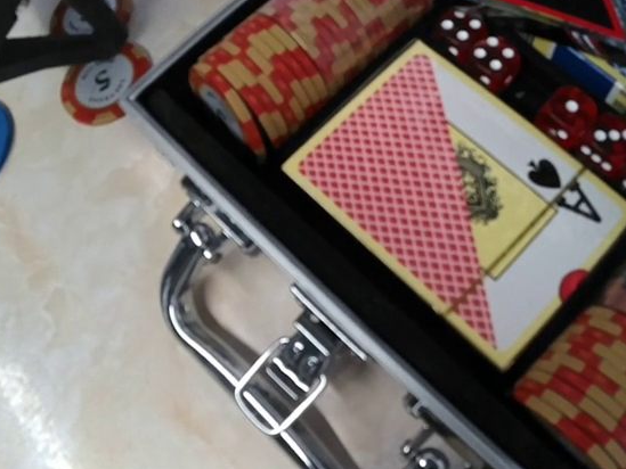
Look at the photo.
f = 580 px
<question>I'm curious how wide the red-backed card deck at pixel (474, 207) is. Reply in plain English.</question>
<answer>The breadth of the red-backed card deck at pixel (474, 207) is about 8.9 cm.</answer>
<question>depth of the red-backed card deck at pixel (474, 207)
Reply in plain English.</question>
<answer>Along the camera's viewing axis, the red-backed card deck at pixel (474, 207) is 16.7 cm out.</answer>
